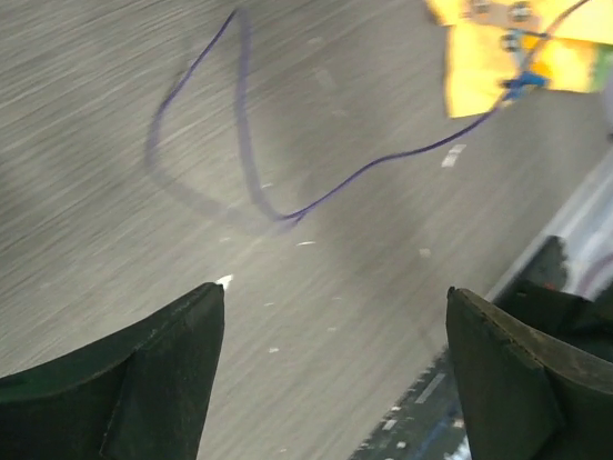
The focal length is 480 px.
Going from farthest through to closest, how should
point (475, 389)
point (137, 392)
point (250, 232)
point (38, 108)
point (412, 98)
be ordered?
point (412, 98), point (250, 232), point (38, 108), point (475, 389), point (137, 392)

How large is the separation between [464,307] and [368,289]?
0.252 m

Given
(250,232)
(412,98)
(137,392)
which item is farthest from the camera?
(412,98)

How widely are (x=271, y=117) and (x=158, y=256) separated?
0.112m

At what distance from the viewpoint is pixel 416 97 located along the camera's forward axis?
0.385 meters

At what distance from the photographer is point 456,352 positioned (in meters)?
0.135

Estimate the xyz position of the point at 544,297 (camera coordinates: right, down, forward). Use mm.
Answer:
(237, 67, 459)

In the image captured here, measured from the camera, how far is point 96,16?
0.252m

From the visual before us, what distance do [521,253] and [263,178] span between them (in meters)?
0.319

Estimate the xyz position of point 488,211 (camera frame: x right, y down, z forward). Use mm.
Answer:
(177, -18, 455)

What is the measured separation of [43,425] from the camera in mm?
62

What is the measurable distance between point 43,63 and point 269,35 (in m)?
0.130

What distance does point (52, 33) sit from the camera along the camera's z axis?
242 millimetres

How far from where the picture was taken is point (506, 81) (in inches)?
16.87

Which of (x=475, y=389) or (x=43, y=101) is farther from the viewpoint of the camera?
(x=43, y=101)

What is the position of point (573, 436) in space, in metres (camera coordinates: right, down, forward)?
(0.039, 0.030, 0.066)

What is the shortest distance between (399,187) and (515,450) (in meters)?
0.307

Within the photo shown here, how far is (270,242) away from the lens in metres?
0.322

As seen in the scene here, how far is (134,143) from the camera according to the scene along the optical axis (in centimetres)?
26.8

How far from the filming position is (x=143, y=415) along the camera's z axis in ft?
0.302

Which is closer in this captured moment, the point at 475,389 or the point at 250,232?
the point at 475,389

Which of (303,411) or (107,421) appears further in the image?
(303,411)

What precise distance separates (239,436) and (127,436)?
0.259 metres
